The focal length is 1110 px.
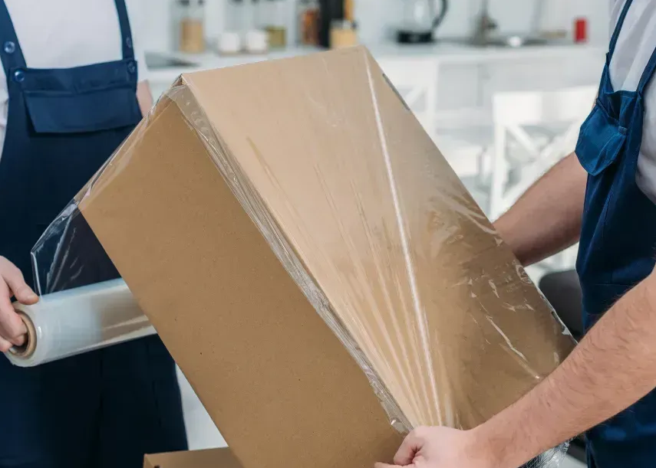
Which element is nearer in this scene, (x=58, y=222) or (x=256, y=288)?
(x=256, y=288)

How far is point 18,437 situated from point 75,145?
41 centimetres

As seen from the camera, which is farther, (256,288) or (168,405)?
(168,405)

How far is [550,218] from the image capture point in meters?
1.38

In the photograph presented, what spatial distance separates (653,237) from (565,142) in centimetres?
328

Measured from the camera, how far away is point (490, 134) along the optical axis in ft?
16.6

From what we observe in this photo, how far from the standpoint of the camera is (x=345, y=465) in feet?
3.35

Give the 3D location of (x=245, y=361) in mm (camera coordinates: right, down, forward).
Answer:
(-78, 121, 1050)

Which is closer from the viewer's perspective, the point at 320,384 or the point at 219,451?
the point at 320,384

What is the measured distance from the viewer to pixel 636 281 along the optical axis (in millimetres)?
1122

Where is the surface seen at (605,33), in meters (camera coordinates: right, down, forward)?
(1.34, -0.97, 5.41)

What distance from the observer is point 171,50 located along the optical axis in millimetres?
4457

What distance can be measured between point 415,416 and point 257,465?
0.18 m

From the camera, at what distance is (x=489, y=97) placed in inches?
194

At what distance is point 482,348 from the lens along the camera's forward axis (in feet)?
3.64

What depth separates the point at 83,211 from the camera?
1.09 meters

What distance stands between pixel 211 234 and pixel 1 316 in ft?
1.17

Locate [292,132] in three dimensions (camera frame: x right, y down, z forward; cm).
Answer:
(-3, -10, 109)

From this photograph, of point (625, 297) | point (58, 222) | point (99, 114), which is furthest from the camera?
point (99, 114)

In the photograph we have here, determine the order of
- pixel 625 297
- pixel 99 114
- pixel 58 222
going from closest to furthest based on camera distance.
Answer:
pixel 625 297 → pixel 58 222 → pixel 99 114

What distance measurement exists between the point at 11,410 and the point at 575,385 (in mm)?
812

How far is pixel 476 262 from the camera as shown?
3.85ft

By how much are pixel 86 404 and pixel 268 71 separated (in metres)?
0.63
